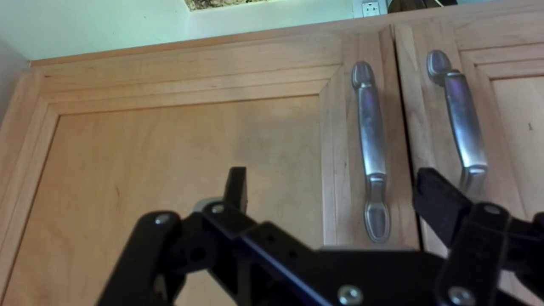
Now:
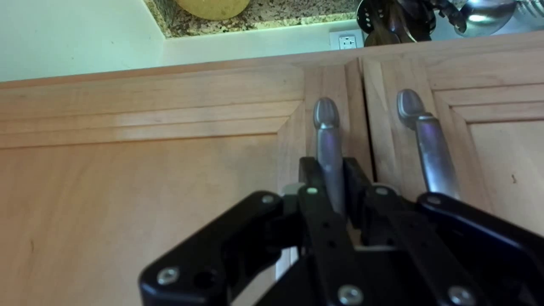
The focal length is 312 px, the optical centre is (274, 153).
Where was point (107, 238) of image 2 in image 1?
[179, 184]
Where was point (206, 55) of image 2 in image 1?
[230, 27]
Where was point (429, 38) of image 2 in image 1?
[455, 2]
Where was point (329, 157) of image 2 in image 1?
[368, 112]
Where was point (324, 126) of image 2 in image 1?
[363, 85]
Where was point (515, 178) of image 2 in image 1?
[531, 126]
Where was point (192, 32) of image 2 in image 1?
[215, 4]
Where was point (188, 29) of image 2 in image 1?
[211, 1]
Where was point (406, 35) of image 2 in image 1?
[432, 0]
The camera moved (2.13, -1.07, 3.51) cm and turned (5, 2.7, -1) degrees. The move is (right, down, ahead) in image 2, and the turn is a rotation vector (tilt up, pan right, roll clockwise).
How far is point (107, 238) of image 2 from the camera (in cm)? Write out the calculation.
Match in image 1: (179, 184)
Lens distortion: small
With the camera's turn undone = (179, 184) rotated by (-5, -2.7, 1) degrees = (161, 211)
Shift in x = 161 - 107 = 54 px
Pixels from centre = 161 - 274 = -113 px
Depth = (focal length * move right - pixels from centre * move ahead) / shift = (312 * 2.13 - (-113) * 3.51) / 54 = (664.56 - (-396.63)) / 54 = 1061.19 / 54 = 19.7 cm
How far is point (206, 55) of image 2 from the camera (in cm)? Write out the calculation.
Match in image 1: (230, 27)
Lens distortion: small
With the camera's turn undone = (230, 27) rotated by (-5, -2.7, 1) degrees = (218, 56)
Shift in x = 218 - 206 = 12 px
Pixels from centre = 218 - 274 = -56 px
Depth = (focal length * move right - pixels from centre * move ahead) / shift = (312 * 2.13 - (-56) * 3.51) / 12 = (664.56 - (-196.56)) / 12 = 861.12 / 12 = 71.8 cm
